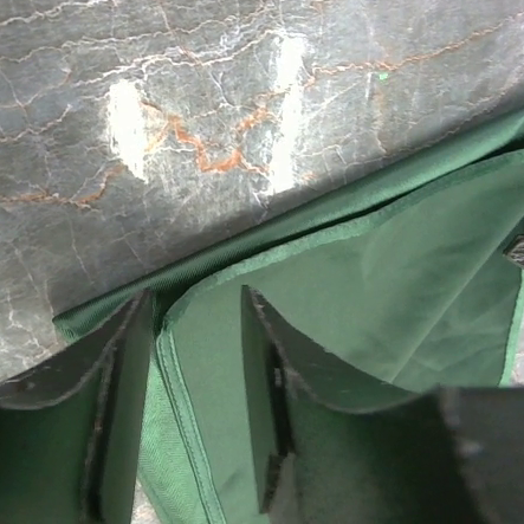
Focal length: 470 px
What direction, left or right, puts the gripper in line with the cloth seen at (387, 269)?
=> right
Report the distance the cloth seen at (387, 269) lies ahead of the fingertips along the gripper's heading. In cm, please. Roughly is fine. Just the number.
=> 4
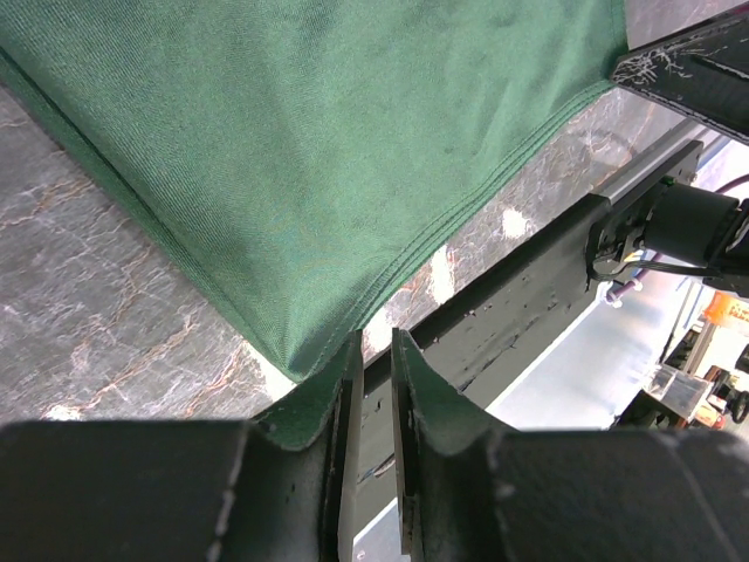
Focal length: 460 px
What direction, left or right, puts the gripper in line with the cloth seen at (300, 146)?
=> left
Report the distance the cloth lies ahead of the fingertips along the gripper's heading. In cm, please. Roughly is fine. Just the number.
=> 5
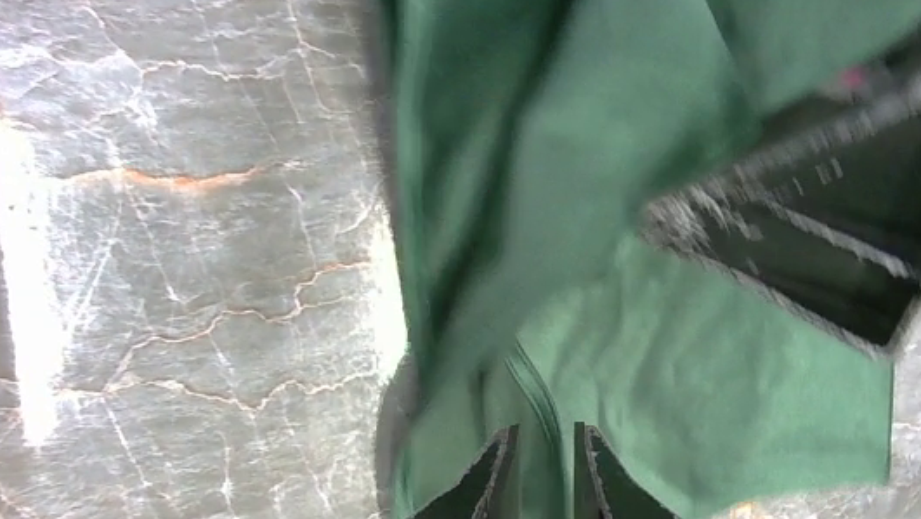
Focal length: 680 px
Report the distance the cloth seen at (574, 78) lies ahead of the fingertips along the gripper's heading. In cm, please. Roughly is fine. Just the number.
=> 12
